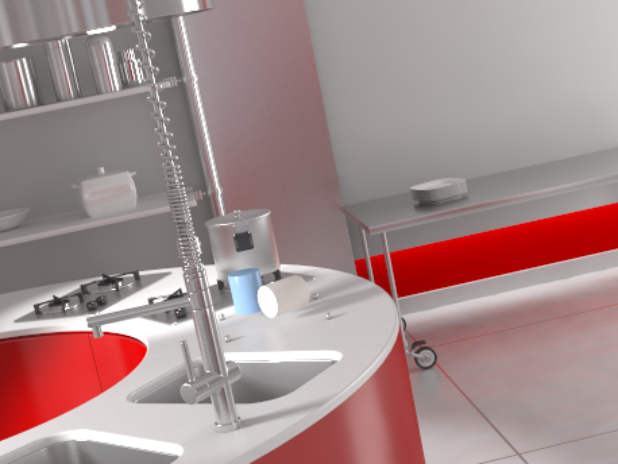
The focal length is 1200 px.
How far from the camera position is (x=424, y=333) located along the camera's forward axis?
5.80 meters

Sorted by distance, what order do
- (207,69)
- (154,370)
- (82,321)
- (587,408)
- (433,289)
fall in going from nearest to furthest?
(154,370) → (82,321) → (587,408) → (207,69) → (433,289)

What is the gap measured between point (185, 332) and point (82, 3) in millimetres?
871

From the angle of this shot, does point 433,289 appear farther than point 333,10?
Yes

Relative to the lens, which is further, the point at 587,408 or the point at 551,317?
the point at 551,317

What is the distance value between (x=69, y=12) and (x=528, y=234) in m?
3.68

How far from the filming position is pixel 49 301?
3568mm

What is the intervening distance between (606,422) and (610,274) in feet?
6.97

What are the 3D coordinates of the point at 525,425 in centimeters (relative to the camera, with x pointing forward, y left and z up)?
(433, -79, -71)

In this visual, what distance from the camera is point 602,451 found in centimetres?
395

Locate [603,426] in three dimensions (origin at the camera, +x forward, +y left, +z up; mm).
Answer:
(4165, -1042, -688)

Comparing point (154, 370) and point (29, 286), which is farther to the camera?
point (29, 286)

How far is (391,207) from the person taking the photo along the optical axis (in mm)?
5455

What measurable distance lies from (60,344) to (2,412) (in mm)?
296

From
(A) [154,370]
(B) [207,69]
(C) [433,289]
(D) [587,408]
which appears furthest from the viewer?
(C) [433,289]

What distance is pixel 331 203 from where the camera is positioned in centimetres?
573

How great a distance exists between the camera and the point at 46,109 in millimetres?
5002

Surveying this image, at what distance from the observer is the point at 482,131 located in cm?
584

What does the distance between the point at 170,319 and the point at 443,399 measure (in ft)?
6.30

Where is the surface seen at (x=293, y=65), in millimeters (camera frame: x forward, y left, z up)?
(5611, 70, 772)

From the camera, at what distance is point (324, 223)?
5.74 metres

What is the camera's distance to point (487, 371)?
198 inches

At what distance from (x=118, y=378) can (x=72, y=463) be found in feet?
2.99
